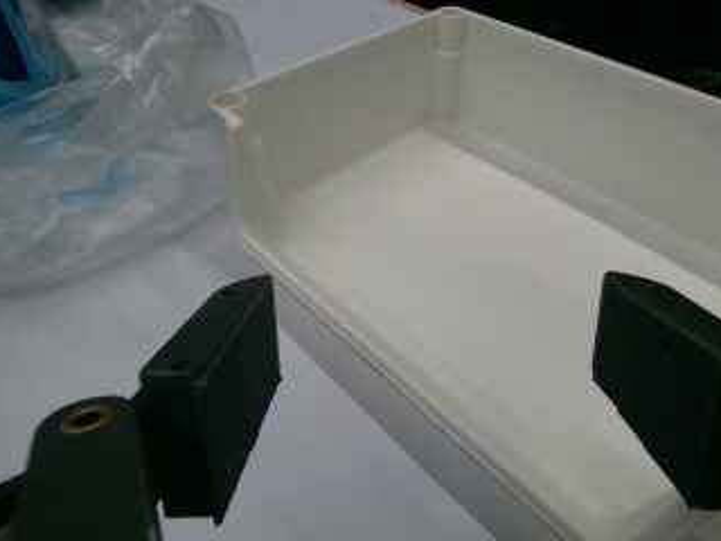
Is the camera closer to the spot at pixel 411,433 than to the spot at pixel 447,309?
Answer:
yep
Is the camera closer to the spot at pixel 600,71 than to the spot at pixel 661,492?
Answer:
nope
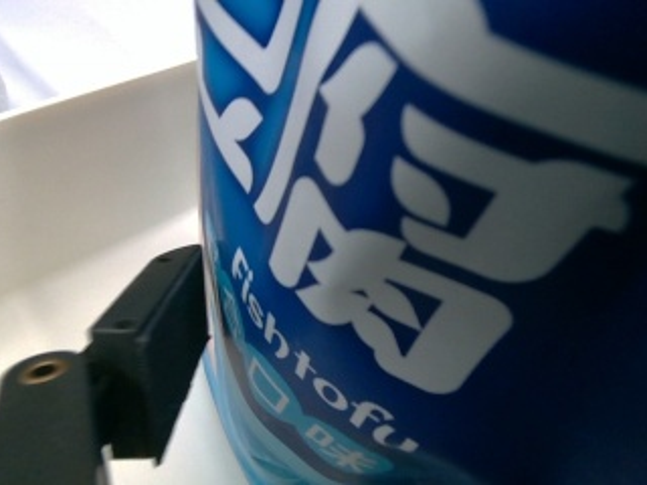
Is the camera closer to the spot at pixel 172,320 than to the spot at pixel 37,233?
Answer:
yep
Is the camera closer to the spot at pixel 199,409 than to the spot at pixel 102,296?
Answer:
yep
